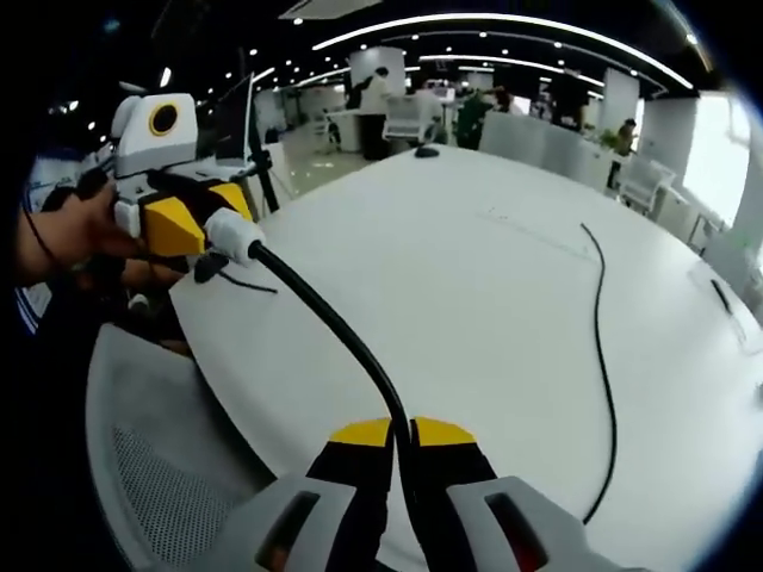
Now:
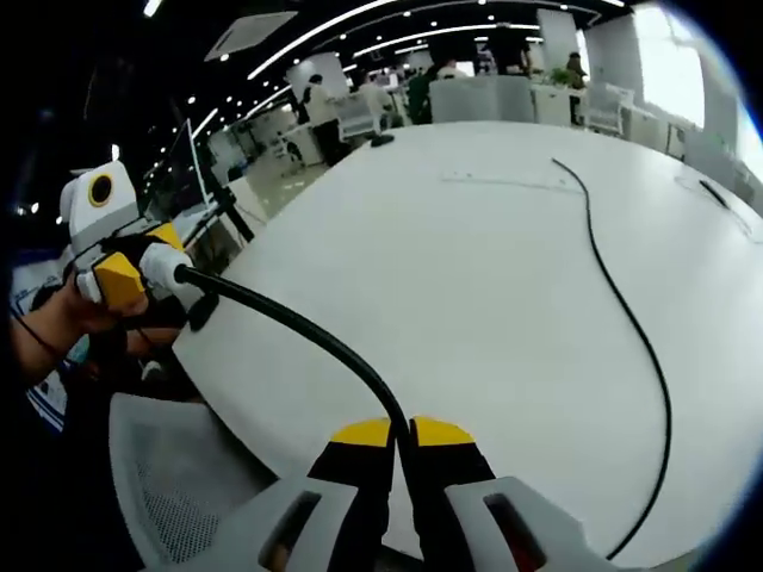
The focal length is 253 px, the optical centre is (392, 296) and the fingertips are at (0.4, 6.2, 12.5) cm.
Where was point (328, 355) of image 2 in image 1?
[339, 344]
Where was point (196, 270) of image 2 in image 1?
[265, 250]
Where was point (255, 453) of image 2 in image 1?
[232, 418]
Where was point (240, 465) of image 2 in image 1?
[210, 421]
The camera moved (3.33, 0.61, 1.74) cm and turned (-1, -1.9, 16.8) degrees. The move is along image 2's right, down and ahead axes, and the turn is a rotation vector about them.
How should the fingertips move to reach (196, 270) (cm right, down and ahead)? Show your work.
Same point in image 1: (265, 250)
Lens distortion: too large to triangulate
Estimated depth ≈ 8.6 cm
Right of the camera ≈ -8.6 cm
Down from the camera ≈ -1.1 cm
From the fingertips = (right, down, depth) - fingertips = (-8.6, -1.1, 8.6) - (0.4, 6.2, 12.5) = (-9.0, -7.3, -3.9) cm
If I closed now, would that point be between the fingertips? no
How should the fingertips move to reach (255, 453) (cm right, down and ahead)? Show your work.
Same point in image 1: (232, 418)
Lens distortion: too large to triangulate
Estimated depth ≈ 21.9 cm
Right of the camera ≈ -16.0 cm
Down from the camera ≈ 18.3 cm
From the fingertips = (right, down, depth) - fingertips = (-16.0, 18.3, 21.9) - (0.4, 6.2, 12.5) = (-16.4, 12.1, 9.4) cm
If I closed now, would that point be between the fingertips? no
